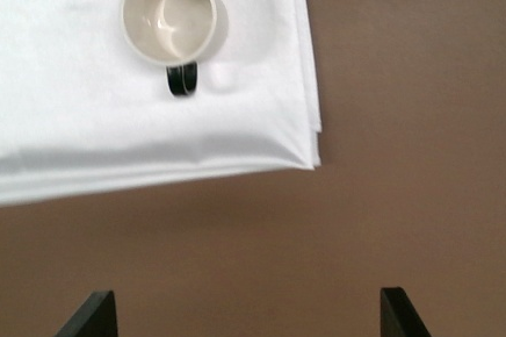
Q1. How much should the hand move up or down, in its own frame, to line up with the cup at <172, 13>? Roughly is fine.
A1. 0.15m up.

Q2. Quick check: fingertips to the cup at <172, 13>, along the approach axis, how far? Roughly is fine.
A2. Around 0.37m.

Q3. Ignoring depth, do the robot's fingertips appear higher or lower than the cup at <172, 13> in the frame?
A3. Lower.

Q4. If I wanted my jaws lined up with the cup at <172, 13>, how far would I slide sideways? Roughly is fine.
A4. 0.11m to the left.

